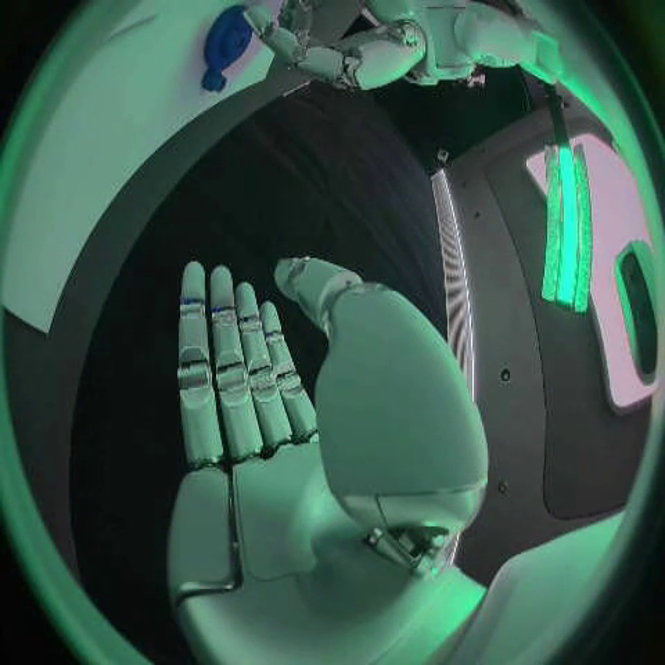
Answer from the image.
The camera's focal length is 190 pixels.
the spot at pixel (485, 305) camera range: 1.30 m
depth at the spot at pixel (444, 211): 1.72 m
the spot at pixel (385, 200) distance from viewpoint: 1.07 m
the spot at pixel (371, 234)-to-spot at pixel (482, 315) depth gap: 0.39 m
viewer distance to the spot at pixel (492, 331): 1.21 m
